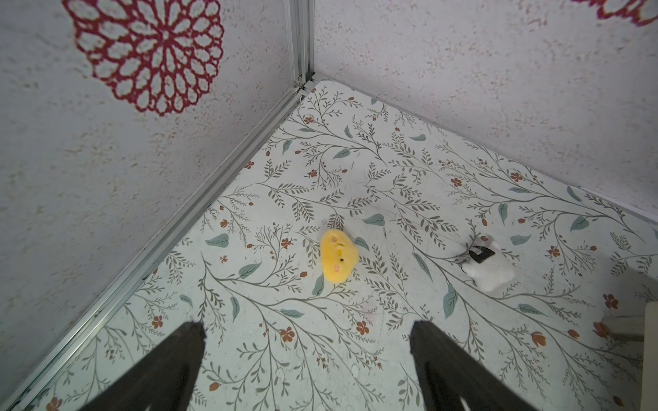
I need the width of the small white toy at (485, 269).
1: 0.024 m
2: 0.090 m
3: 0.046 m
=> 3
Determine the distance from the yellow toy at (337, 262) to the small white toy at (485, 269).
1: 0.056 m
2: 0.100 m
3: 0.178 m
4: 0.318 m
=> 3
